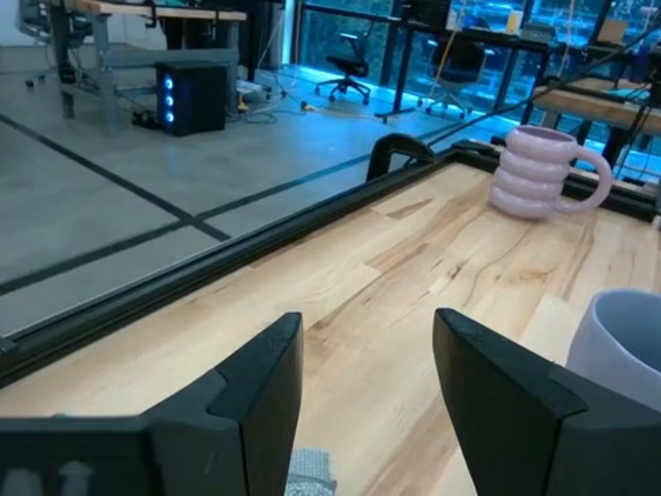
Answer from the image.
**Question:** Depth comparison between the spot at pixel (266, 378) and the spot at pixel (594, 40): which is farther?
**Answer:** The spot at pixel (594, 40)

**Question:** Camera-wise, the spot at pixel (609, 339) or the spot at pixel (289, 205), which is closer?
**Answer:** The spot at pixel (609, 339)

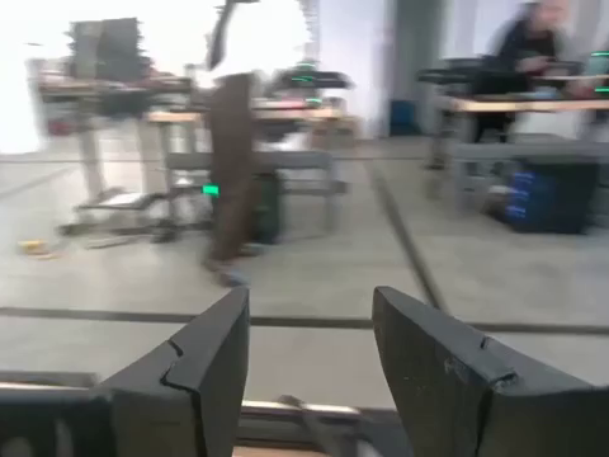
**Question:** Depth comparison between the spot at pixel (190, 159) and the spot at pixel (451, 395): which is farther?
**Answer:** The spot at pixel (190, 159)

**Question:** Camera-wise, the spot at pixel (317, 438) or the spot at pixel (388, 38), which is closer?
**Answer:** The spot at pixel (317, 438)

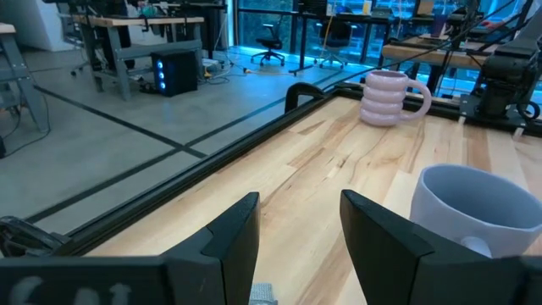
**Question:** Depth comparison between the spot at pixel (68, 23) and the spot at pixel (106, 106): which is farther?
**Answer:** The spot at pixel (68, 23)

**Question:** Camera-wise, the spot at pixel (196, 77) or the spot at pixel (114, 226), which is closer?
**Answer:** The spot at pixel (114, 226)

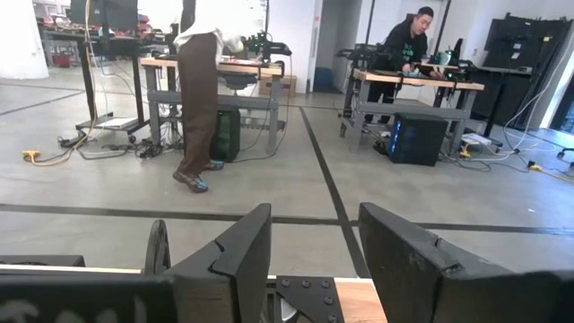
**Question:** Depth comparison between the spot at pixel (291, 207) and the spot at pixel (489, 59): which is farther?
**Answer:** The spot at pixel (489, 59)

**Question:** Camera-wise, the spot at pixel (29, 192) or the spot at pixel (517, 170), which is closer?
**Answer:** The spot at pixel (29, 192)

